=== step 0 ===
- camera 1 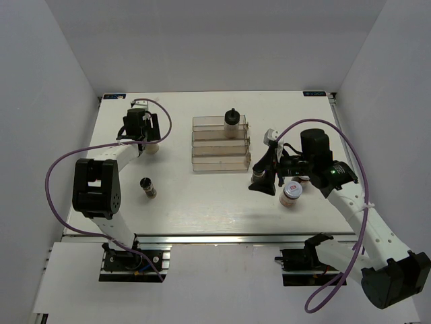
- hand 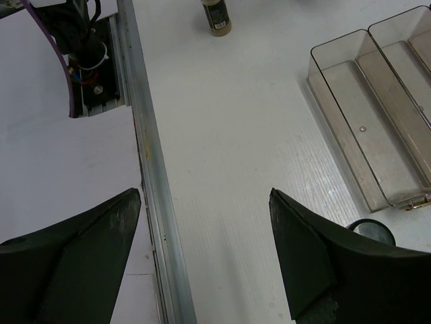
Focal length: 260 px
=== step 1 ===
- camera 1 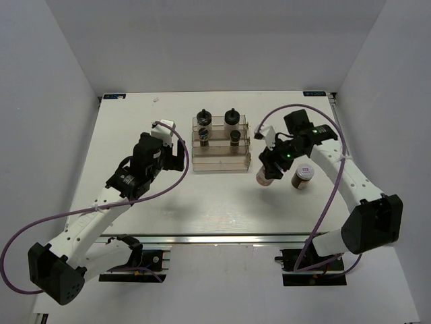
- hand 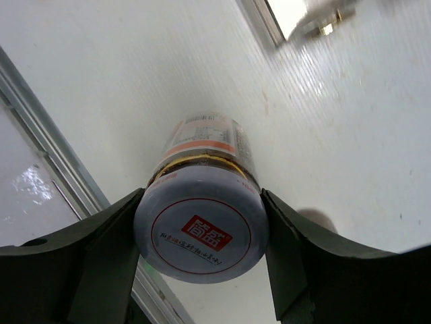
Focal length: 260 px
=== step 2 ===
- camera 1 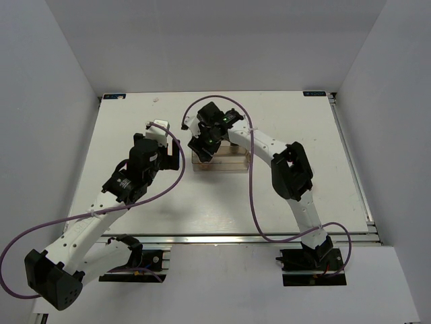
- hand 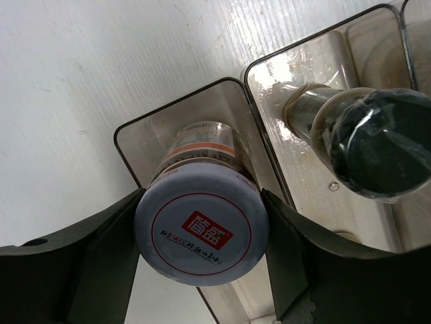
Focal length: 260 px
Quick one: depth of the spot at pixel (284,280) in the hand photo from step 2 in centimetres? 9.8 centimeters.
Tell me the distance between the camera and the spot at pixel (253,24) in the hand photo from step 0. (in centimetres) 46.7 centimeters.
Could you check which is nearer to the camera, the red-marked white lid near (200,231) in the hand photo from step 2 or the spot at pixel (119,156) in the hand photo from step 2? The red-marked white lid near (200,231) in the hand photo from step 2.
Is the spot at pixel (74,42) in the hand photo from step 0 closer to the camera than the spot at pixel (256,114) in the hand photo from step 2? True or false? False.
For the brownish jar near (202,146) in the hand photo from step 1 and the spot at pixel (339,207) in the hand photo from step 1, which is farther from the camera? The spot at pixel (339,207) in the hand photo from step 1.
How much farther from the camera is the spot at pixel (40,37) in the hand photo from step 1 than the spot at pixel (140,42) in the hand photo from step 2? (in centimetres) 9.2 centimeters.
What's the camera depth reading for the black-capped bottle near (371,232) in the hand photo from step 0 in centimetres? 23.5 centimeters.
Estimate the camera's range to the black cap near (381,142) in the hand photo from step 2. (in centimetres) 9.4 centimeters.
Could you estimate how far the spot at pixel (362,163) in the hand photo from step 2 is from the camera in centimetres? 9.7 centimeters.
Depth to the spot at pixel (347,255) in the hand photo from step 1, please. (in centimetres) 5.9 centimeters.
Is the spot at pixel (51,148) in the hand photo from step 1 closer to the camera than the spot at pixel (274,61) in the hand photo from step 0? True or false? True.
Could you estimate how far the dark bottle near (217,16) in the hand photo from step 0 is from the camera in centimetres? 43.7 centimeters.
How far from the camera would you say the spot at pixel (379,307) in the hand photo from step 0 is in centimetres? 5.6 centimeters.
